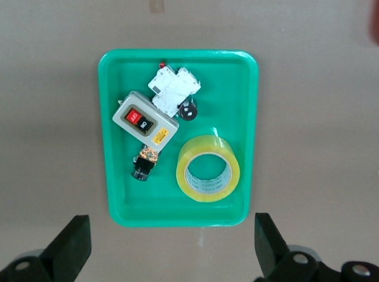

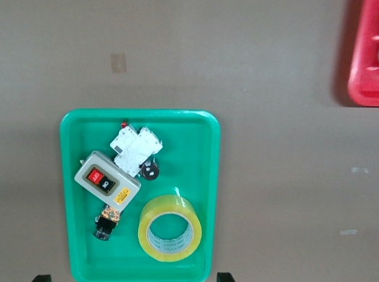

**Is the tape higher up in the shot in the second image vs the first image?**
no

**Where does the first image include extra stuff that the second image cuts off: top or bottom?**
bottom

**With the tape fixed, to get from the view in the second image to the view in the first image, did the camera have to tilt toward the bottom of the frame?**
yes

